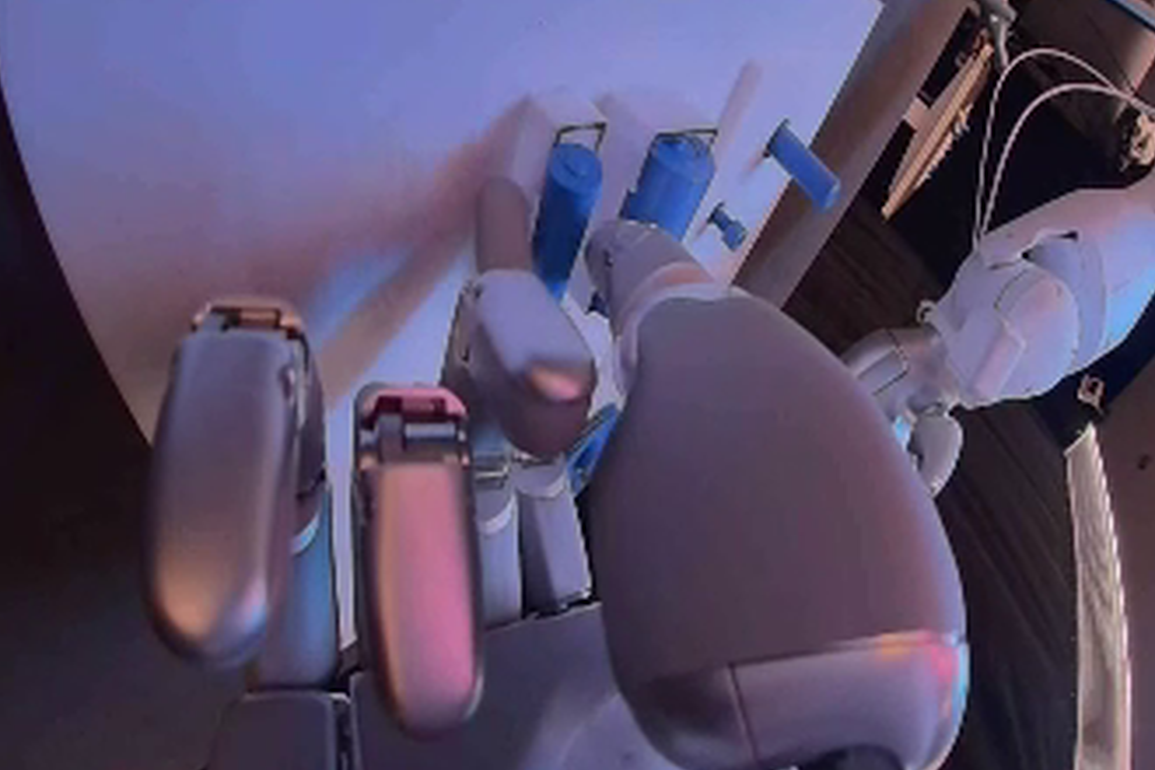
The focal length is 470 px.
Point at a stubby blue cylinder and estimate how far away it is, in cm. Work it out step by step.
Location: (673, 180)
Edge pixels: (640, 168), (701, 195)
Size in pixels = sqrt((701 - 640)^2 + (195 - 168)^2) = 67 px
True size: about 2.1 cm
Distance from the camera = focal length * true size / size in pixels = 470 * 2.1 / 67 = 14.7 cm
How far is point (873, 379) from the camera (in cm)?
34.5
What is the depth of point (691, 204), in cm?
15.0
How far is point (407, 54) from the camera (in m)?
0.087
